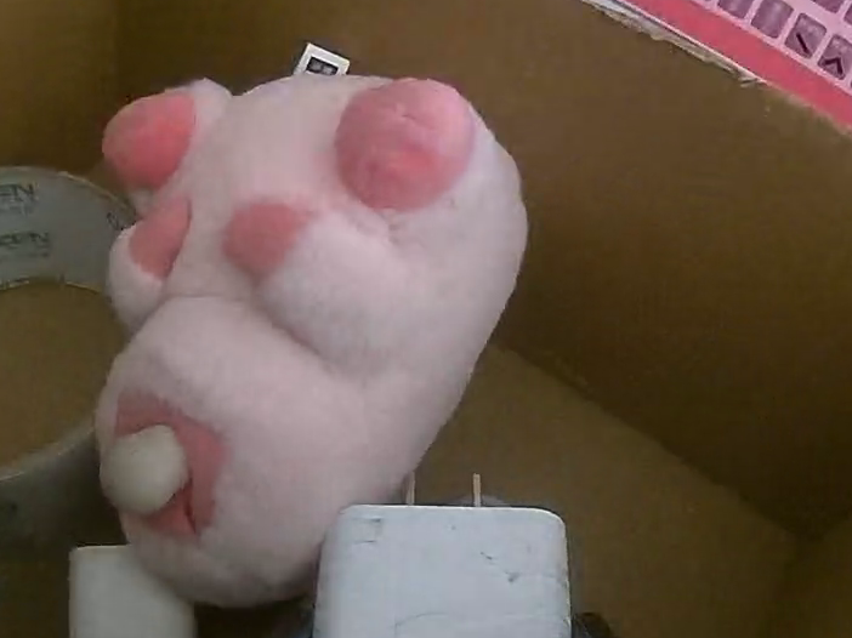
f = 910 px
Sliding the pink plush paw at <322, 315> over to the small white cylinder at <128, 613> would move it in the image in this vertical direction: down.
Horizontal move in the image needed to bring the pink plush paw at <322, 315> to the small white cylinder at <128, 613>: left.
